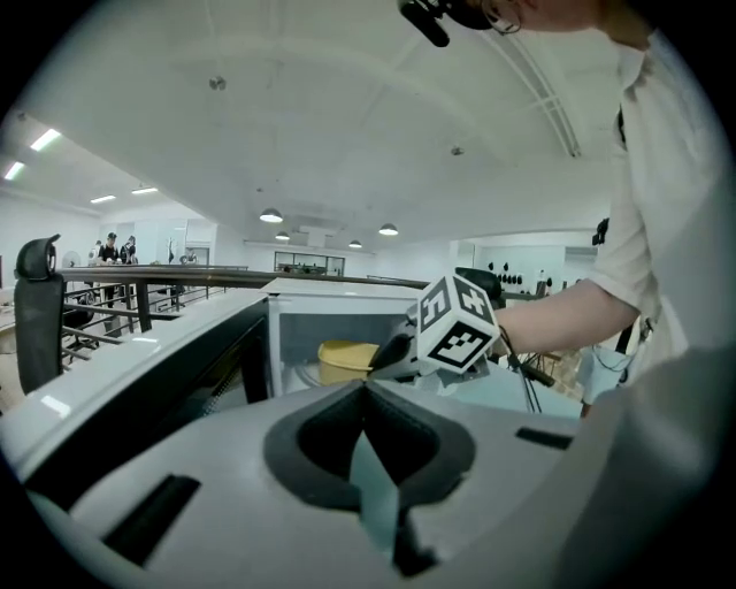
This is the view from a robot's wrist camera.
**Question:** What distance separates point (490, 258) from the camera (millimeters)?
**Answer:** About 4526 millimeters.

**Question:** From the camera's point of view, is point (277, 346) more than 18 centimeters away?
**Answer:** Yes.

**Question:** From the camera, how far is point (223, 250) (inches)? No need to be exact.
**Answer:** About 154 inches.

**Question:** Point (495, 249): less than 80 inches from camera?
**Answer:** No.

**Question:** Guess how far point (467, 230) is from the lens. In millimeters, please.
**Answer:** About 3762 millimeters.

